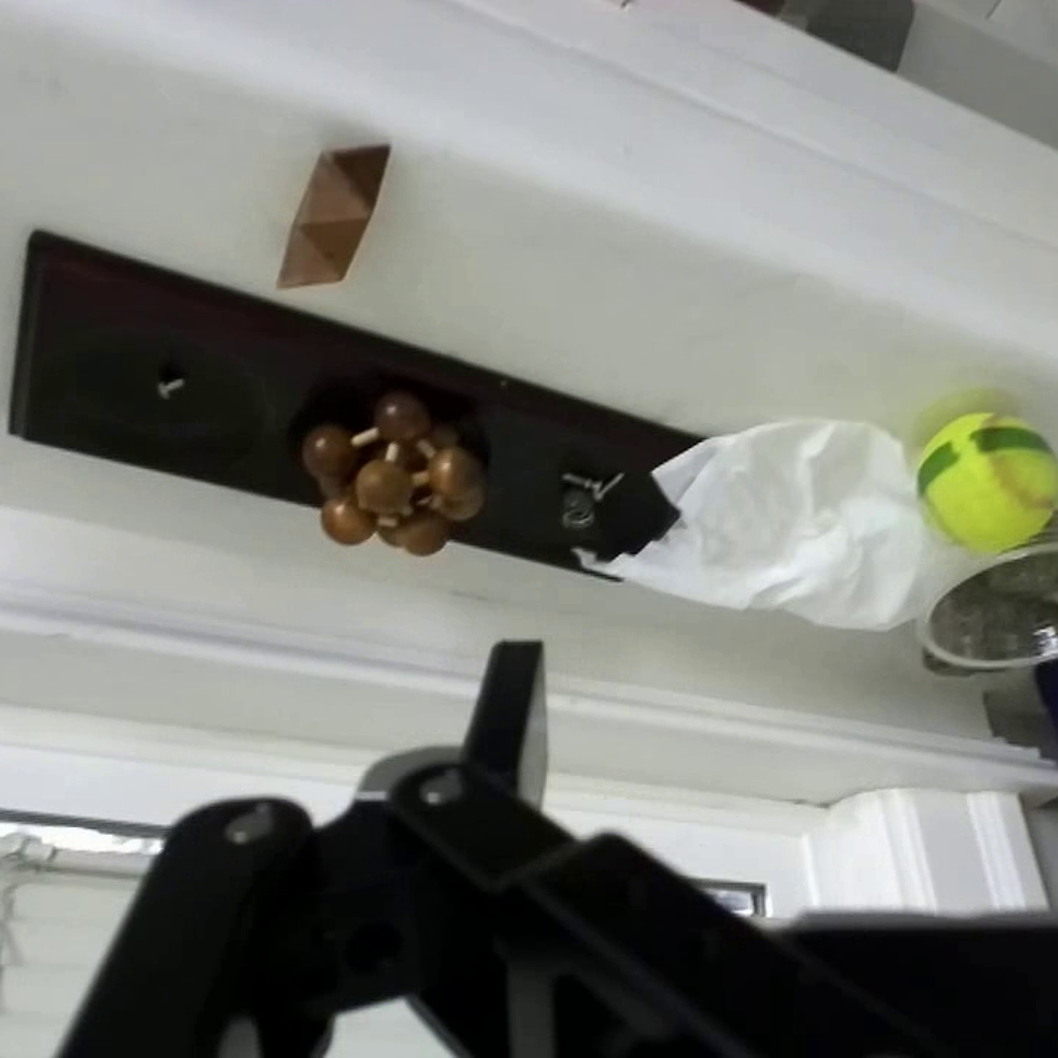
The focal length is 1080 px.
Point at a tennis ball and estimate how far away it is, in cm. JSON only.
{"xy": [988, 476], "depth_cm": 47.7}
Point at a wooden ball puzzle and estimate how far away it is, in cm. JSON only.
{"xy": [393, 476], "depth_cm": 44.6}
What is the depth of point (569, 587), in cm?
61.2
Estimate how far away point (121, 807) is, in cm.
52.0
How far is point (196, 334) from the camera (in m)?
0.432
